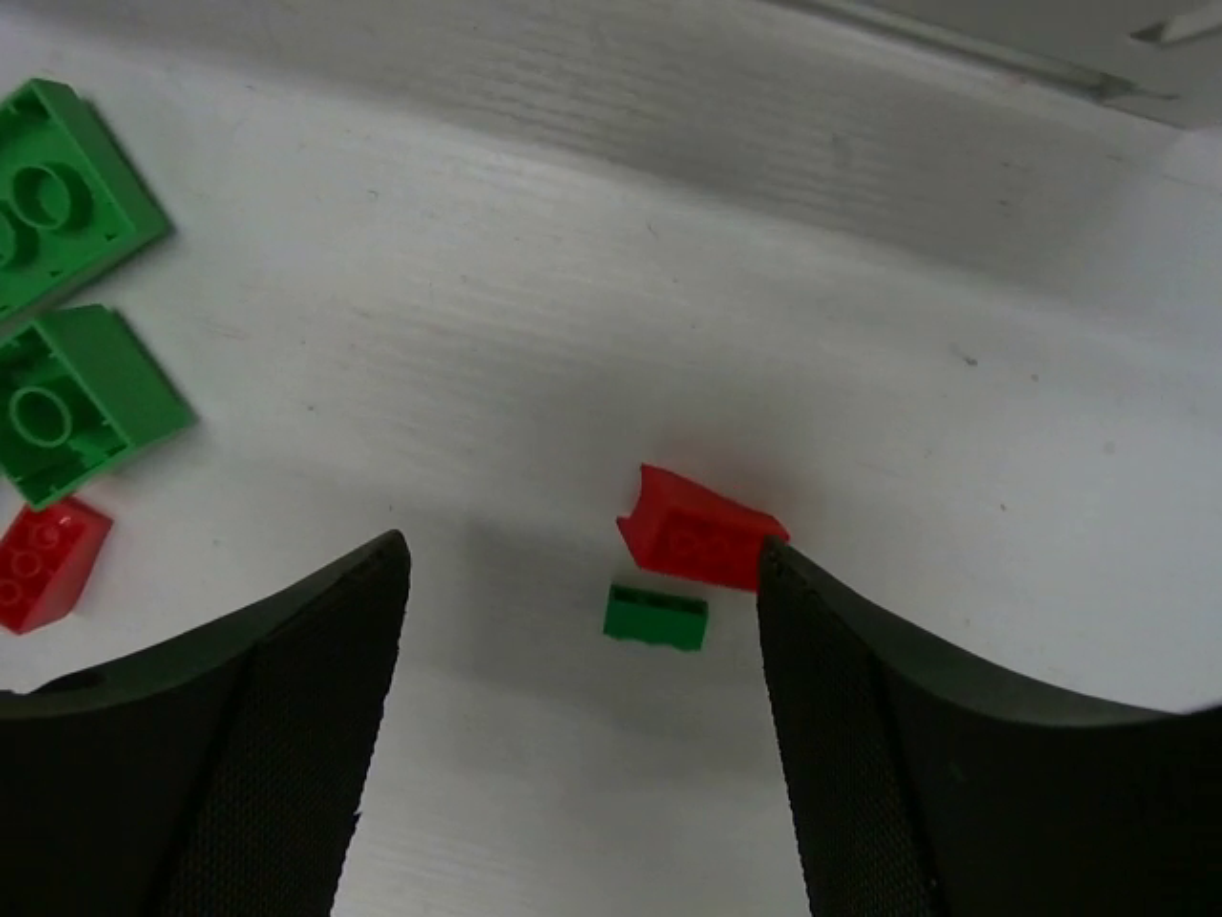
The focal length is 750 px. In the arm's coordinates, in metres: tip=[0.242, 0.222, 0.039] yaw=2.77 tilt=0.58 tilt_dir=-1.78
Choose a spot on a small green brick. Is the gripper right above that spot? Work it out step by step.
Small green brick: at (642, 616)
Where the gripper would land: (596, 505)
Offset right in the picture ~ 0.011 m
Offset up in the picture ~ -0.026 m
Picture right, in the arm's axes = (cos(yaw), sin(yaw)) = (cos(2.77), sin(2.77)) = (-0.932, 0.363)
Picture up, in the arm's axes = (-sin(yaw), cos(yaw)) = (-0.363, -0.932)
Move = offset right * picture right + offset up * picture up = 0.011 * (-0.932, 0.363) + (-0.026) * (-0.363, -0.932) = (-0.001, 0.028) m
Goal = tip + move = (0.242, 0.222) + (-0.001, 0.028) = (0.241, 0.250) m
Length of the move = sqrt((-0.001)**2 + 0.028**2) = 0.028 m
Lined up (within 0.02 m)? 0.028 >= 0.02, so no
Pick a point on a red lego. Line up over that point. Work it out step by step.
Red lego: at (690, 533)
Where the gripper would land: (596, 505)
Offset right in the picture ~ 0.021 m
Offset up in the picture ~ 0.001 m
Picture right, in the arm's axes = (cos(yaw), sin(yaw)) = (cos(2.77), sin(2.77)) = (-0.932, 0.363)
Picture up, in the arm's axes = (-sin(yaw), cos(yaw)) = (-0.363, -0.932)
Move = offset right * picture right + offset up * picture up = 0.021 * (-0.932, 0.363) + 0.001 * (-0.363, -0.932) = (-0.020, 0.007) m
Goal = tip + move = (0.242, 0.222) + (-0.020, 0.007) = (0.222, 0.229) m
Length of the move = sqrt((-0.020)**2 + 0.007**2) = 0.021 m
Lined up before moving (within 0.02 m)? 0.021 >= 0.02, so no
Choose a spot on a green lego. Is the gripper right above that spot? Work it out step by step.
Green lego: at (86, 400)
Where the gripper would land: (596, 505)
Offset right in the picture ~ -0.108 m
Offset up in the picture ~ 0.026 m
Picture right, in the arm's axes = (cos(yaw), sin(yaw)) = (cos(2.77), sin(2.77)) = (-0.932, 0.363)
Picture up, in the arm's axes = (-sin(yaw), cos(yaw)) = (-0.363, -0.932)
Move = offset right * picture right + offset up * picture up = -0.108 * (-0.932, 0.363) + 0.026 * (-0.363, -0.932) = (0.091, -0.063) m
Goal = tip + move = (0.242, 0.222) + (0.091, -0.063) = (0.333, 0.159) m
Length of the move = sqrt(0.091**2 + (-0.063)**2) = 0.111 m
Lined up (within 0.02 m)? 0.111 >= 0.02, so no
